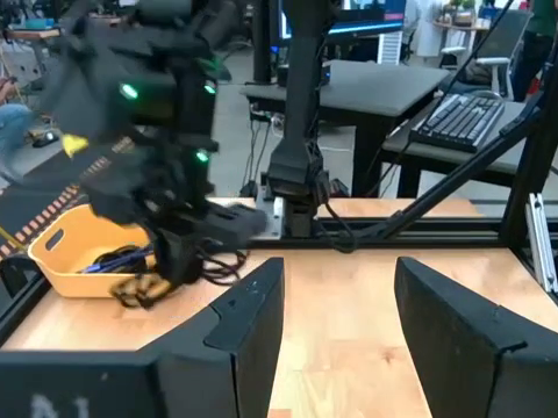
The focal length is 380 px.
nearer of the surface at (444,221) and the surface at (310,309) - The surface at (310,309).
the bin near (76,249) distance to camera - 593 millimetres.
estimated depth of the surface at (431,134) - 843 millimetres.
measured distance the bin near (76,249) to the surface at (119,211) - 341 millimetres.
